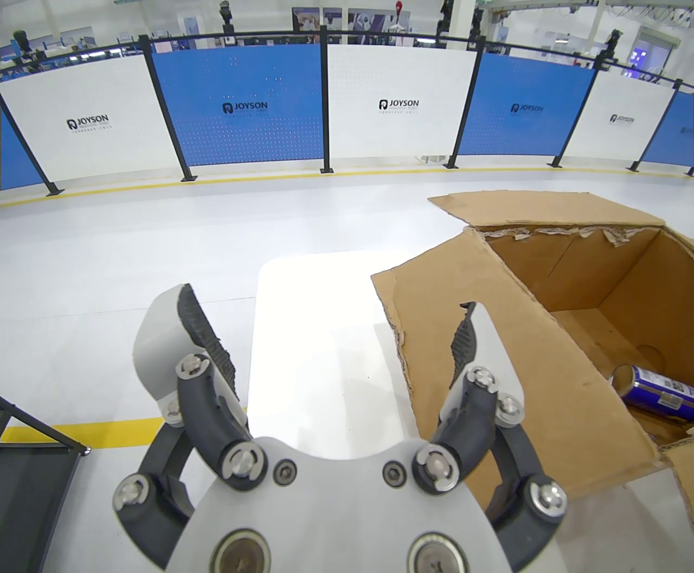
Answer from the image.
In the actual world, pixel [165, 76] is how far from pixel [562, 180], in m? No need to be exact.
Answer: 4.1 m
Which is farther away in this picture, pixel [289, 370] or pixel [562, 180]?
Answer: pixel [562, 180]
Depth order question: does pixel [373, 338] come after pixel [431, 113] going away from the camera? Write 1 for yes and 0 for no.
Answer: 0
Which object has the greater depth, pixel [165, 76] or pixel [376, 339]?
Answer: pixel [165, 76]
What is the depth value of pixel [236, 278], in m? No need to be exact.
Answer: 1.5 m
